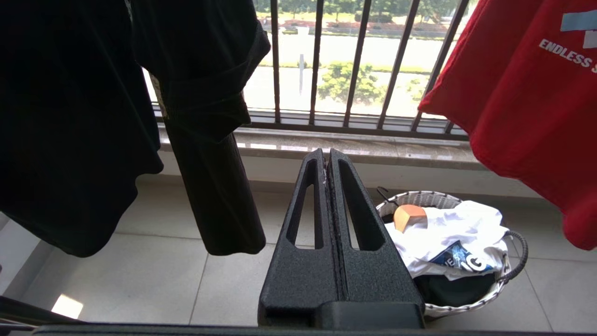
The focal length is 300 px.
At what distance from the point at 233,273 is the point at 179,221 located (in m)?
0.310

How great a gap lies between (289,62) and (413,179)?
2.262 ft

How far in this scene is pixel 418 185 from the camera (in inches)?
51.21

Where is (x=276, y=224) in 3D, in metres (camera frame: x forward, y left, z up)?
(1.296, 0.095, -0.224)

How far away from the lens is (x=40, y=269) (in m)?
1.053

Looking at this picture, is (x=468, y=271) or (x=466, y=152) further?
(x=466, y=152)

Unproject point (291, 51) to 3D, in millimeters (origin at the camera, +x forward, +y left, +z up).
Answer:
(1073, 24, 428)

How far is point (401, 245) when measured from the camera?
31.95 inches

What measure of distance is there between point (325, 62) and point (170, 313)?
39.55 inches

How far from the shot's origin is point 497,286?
30.06 inches

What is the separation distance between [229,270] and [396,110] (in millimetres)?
905

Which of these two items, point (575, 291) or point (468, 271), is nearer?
point (468, 271)

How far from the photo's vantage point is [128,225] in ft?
3.732

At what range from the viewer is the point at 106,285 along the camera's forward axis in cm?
100.5

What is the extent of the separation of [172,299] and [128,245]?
10.85 inches

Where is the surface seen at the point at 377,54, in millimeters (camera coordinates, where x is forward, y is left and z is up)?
(1077, -283, 421)

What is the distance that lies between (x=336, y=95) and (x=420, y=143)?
39.7 cm

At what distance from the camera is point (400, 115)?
1263 mm

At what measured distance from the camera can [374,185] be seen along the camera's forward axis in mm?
1310

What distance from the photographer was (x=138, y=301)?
98.1 cm
